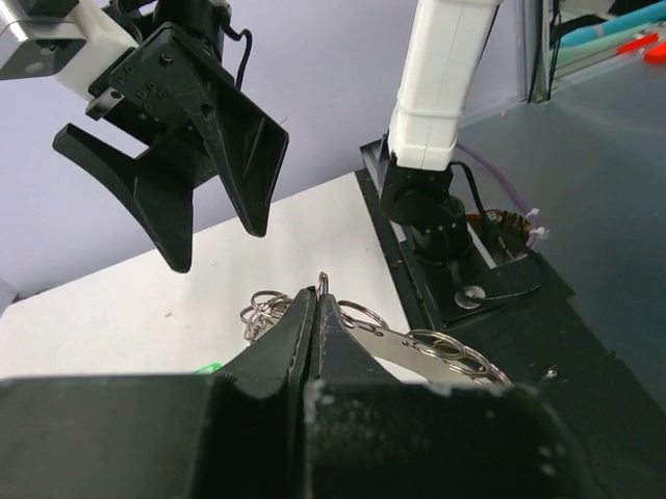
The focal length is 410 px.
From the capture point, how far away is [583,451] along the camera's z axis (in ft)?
0.978

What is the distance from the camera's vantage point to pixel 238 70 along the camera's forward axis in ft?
1.839

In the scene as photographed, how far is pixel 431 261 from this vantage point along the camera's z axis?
46.3cm

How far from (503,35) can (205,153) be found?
1.761ft

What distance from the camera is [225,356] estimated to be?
490 mm

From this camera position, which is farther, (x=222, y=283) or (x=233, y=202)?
(x=222, y=283)

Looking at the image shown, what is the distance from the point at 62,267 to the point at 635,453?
2.965 ft

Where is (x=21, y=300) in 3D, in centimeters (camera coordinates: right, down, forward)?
(-58.1, 8.8, 75.9)

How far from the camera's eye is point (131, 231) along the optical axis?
758 millimetres

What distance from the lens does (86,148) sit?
267mm

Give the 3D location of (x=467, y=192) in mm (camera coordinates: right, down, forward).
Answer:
(186, -83, 555)

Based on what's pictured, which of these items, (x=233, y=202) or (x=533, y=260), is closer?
(x=233, y=202)

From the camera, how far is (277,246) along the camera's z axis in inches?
23.89

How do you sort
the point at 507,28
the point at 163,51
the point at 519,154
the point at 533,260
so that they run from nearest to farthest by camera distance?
1. the point at 163,51
2. the point at 533,260
3. the point at 519,154
4. the point at 507,28

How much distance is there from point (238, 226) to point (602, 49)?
26.97 inches

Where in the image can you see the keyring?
(442, 353)

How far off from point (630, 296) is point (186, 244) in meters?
0.391

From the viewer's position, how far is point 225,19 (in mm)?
323
